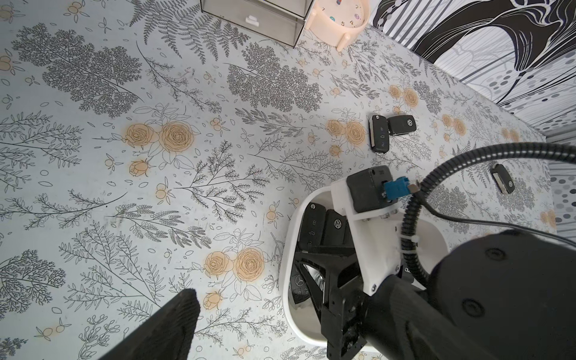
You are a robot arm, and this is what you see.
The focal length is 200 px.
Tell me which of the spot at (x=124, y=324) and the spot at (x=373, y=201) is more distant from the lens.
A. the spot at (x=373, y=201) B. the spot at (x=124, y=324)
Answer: B.
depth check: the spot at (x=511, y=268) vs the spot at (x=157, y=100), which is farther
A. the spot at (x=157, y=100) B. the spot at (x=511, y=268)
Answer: A.
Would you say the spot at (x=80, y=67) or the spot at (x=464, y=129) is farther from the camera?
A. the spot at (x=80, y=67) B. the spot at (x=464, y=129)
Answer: B.
